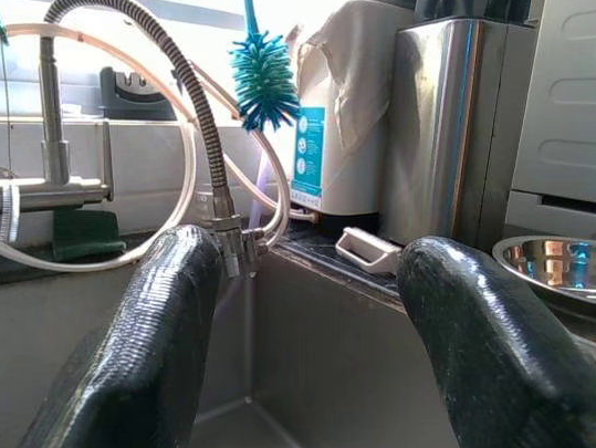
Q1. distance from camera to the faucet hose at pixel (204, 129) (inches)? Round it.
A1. 14

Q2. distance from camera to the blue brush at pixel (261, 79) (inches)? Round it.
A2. 16

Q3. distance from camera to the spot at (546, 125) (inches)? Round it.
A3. 26

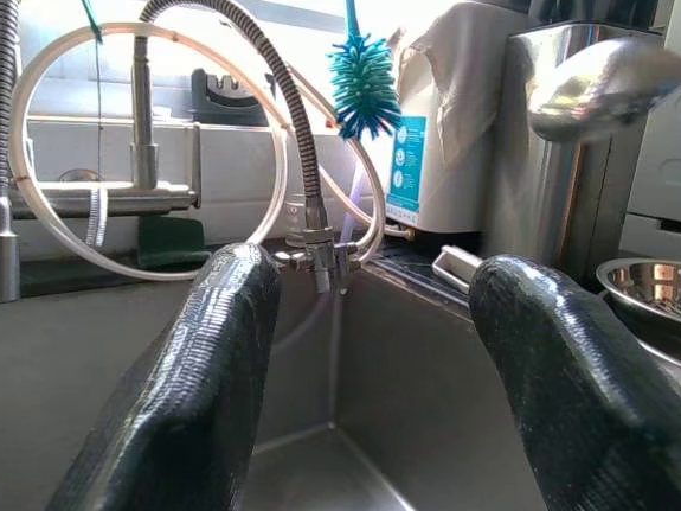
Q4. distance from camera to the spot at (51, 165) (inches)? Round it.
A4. 17

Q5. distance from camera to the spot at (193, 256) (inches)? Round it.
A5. 18

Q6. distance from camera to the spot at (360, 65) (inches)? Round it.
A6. 16

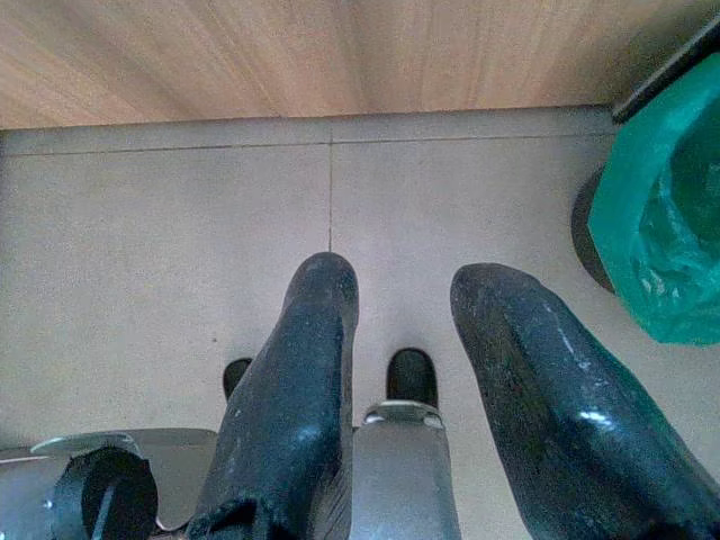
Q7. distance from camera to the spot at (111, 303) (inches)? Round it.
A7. 28

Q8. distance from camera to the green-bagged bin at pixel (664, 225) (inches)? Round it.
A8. 16

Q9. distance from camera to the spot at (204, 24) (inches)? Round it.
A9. 18

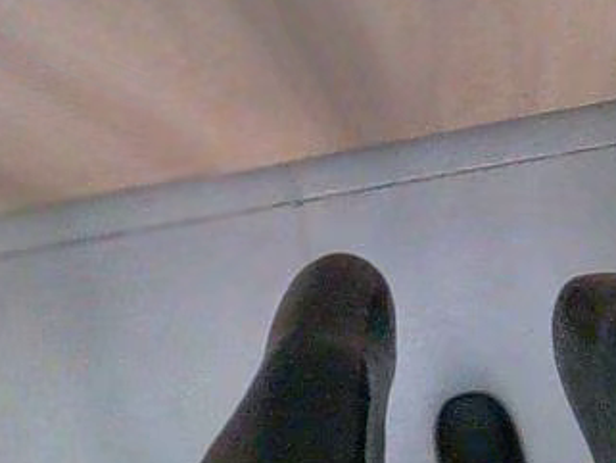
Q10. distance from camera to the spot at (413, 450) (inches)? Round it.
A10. 25

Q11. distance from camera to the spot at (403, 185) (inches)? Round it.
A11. 26

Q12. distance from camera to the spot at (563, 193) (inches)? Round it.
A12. 25

